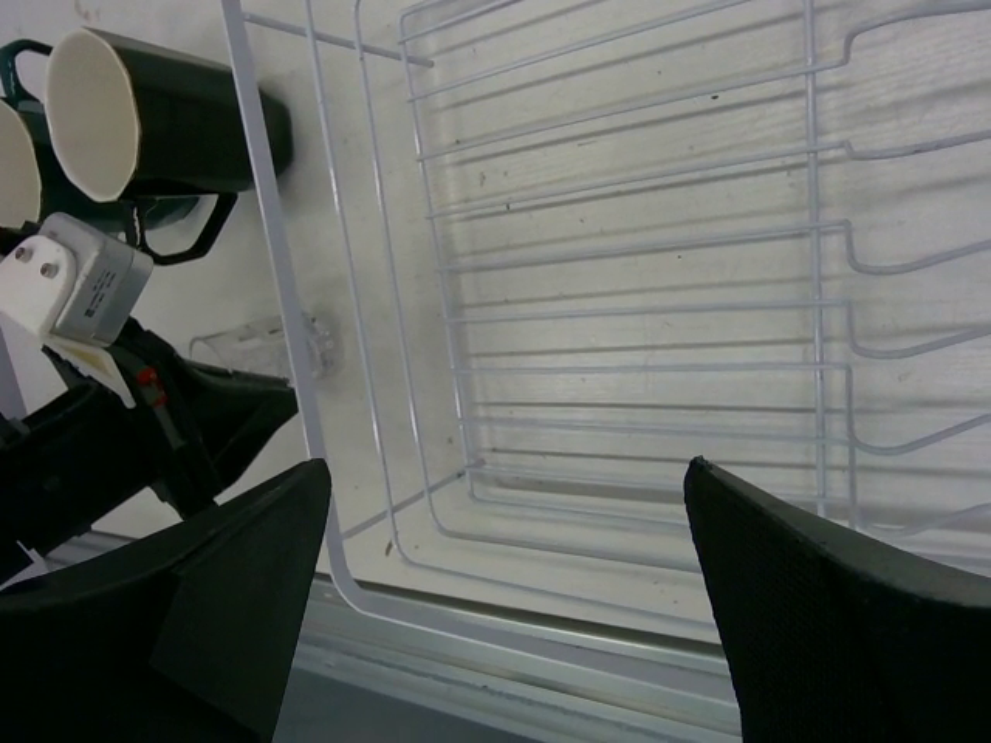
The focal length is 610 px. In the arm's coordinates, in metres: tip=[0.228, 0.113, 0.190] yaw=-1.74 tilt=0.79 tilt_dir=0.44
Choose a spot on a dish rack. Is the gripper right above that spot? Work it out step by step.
Dish rack: at (675, 231)
Spot straight below the gripper: (690, 336)
Error right in the picture ≈ -0.011 m
Error up in the picture ≈ 0.051 m
Picture right, in the arm's axes = (cos(yaw), sin(yaw)) = (cos(-1.74), sin(-1.74)) = (-0.168, -0.986)
Picture up, in the arm's axes = (-sin(yaw), cos(yaw)) = (0.986, -0.168)
Move = error right × picture right + error up × picture up = -0.011 × (-0.168, -0.986) + 0.051 × (0.986, -0.168) = (0.052, 0.002) m
New position = tip + move = (0.228, 0.113) + (0.052, 0.002) = (0.280, 0.115) m
Distance to move = √(0.052² + 0.002²) = 0.052 m
Lined up (within 0.02 m)? 0.052 ≥ 0.02, so no
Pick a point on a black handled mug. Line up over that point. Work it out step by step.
Black handled mug: at (143, 115)
Spot straight below the gripper: (690, 336)
Error right in the picture ≈ -0.247 m
Error up in the picture ≈ 0.107 m
Picture right, in the arm's axes = (cos(yaw), sin(yaw)) = (cos(-1.74), sin(-1.74)) = (-0.168, -0.986)
Picture up, in the arm's axes = (-sin(yaw), cos(yaw)) = (0.986, -0.168)
Move = error right × picture right + error up × picture up = -0.247 × (-0.168, -0.986) + 0.107 × (0.986, -0.168) = (0.147, 0.226) m
New position = tip + move = (0.228, 0.113) + (0.147, 0.226) = (0.375, 0.339) m
Distance to move = √(0.147² + 0.226²) = 0.270 m
Lined up before moving (within 0.02 m)? 0.270 ≥ 0.02, so no
